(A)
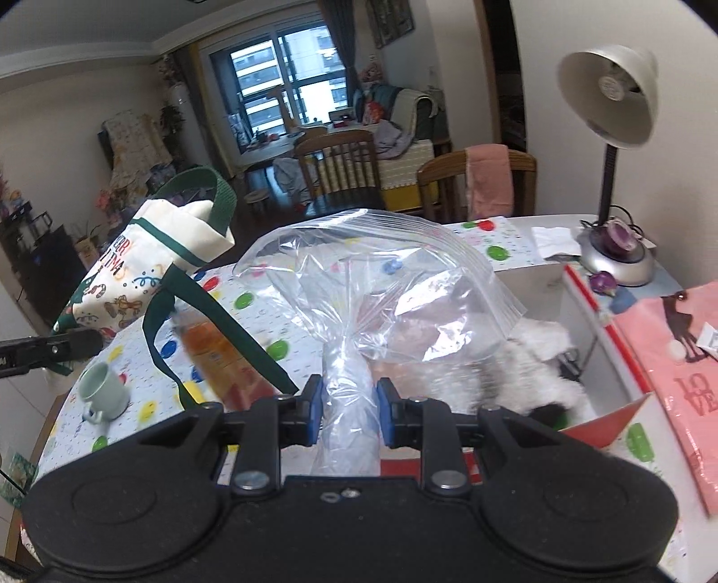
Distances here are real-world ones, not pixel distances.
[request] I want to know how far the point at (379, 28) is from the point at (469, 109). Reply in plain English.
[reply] Just about 2.03m.
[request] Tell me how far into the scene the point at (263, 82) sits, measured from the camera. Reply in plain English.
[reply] 3.80m from the camera.
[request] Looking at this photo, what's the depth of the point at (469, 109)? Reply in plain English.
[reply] 1.68m.
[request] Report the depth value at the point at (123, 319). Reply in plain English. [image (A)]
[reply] Roughly 0.17m from the viewpoint.
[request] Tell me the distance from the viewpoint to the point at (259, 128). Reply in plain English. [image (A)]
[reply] The point at (259, 128) sits about 4.20m away.
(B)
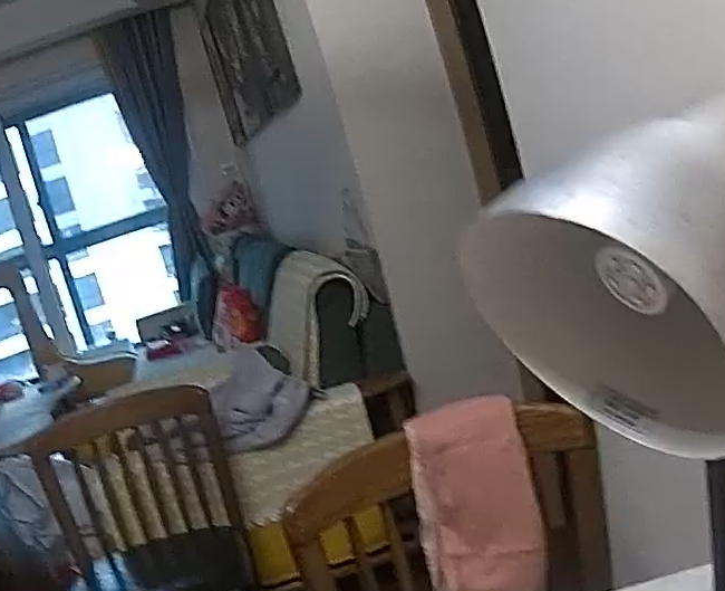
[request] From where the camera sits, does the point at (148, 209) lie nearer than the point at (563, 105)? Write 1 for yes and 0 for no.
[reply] 0
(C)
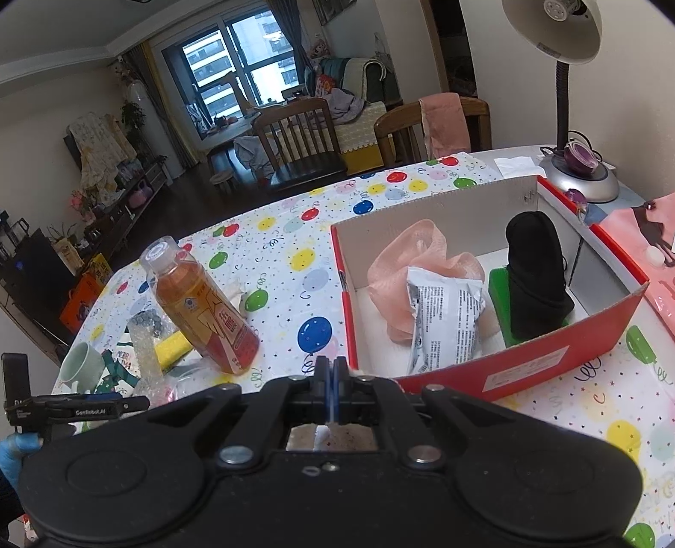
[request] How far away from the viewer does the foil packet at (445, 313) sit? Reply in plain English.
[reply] It's roughly 0.26m from the lens.
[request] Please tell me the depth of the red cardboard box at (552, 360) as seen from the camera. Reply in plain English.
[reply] I'd say 0.21m.
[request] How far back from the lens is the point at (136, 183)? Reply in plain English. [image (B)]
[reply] 4.68m.
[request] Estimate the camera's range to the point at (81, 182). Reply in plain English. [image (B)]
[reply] 4.61m from the camera.
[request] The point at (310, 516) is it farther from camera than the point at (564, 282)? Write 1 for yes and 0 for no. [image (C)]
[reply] 0
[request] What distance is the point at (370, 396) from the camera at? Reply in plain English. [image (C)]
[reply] The point at (370, 396) sits about 0.10m away.
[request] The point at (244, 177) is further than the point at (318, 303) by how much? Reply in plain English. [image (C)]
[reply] Approximately 2.70m.
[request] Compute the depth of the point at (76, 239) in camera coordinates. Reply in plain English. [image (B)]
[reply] 4.63m, roughly.
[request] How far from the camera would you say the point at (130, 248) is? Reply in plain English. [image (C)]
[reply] 2.73m.
